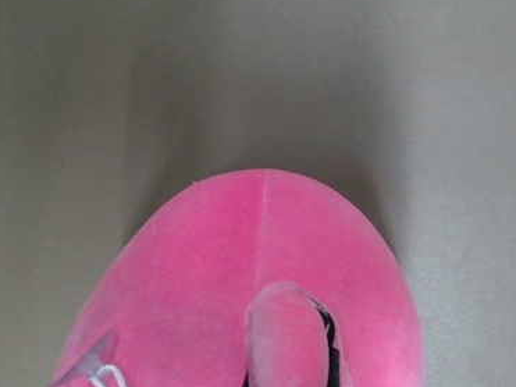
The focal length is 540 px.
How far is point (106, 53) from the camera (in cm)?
30.8
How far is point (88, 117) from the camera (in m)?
0.31
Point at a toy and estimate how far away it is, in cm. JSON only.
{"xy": [280, 361], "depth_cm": 12.4}
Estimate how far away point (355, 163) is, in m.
0.30
